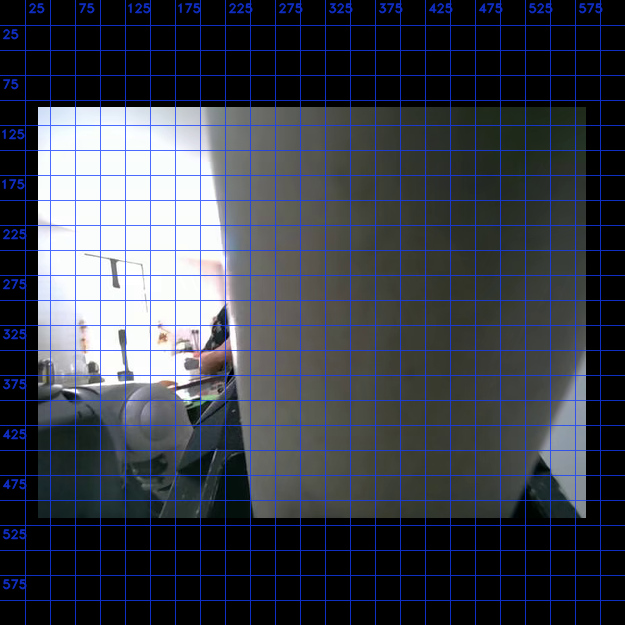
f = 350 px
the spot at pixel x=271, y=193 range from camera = 0.04 m.
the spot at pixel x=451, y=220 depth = 0.04 m.
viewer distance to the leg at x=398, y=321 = 0.04 m.
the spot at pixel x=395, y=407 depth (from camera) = 0.05 m.
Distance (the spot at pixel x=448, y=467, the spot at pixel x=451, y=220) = 0.04 m.
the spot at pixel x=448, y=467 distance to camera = 0.05 m.
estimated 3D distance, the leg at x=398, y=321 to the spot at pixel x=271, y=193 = 0.02 m.
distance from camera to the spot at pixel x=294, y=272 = 0.05 m.
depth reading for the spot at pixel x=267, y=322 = 0.05 m.
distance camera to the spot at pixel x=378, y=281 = 0.04 m.
